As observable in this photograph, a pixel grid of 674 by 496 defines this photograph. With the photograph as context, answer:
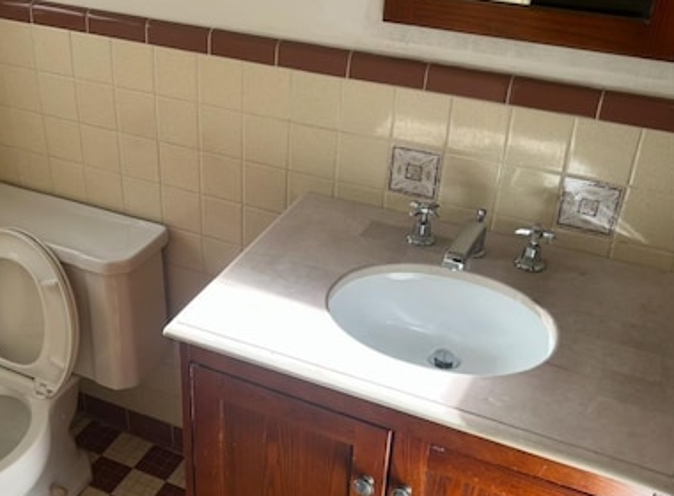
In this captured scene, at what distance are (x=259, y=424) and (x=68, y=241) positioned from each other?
77 cm

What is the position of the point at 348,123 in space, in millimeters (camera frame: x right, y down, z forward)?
(21, -253, 1783)

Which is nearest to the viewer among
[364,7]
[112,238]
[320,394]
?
[320,394]

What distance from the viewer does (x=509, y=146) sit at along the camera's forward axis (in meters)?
1.68

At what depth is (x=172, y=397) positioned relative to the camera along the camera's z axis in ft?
7.60

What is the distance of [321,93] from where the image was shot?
178 centimetres

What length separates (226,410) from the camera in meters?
1.49

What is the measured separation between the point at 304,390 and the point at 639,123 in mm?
755

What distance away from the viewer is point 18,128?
210cm

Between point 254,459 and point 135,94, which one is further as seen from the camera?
point 135,94

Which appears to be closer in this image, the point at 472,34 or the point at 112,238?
the point at 472,34

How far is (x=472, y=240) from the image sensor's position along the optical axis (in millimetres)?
1605

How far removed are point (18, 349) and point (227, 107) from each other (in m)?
0.82

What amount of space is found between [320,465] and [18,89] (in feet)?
4.00

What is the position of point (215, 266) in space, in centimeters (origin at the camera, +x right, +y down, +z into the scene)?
(-29, 4, 206)

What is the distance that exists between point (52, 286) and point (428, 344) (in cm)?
87

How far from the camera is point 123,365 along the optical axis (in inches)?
79.6

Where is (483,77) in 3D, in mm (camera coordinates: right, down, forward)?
(265, -313, 1642)

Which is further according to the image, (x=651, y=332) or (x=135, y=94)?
(x=135, y=94)

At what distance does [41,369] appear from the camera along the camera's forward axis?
2.02 meters

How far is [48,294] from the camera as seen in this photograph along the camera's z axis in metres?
1.94

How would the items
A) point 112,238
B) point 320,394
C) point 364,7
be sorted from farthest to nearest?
point 112,238
point 364,7
point 320,394

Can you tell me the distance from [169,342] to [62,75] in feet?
2.35
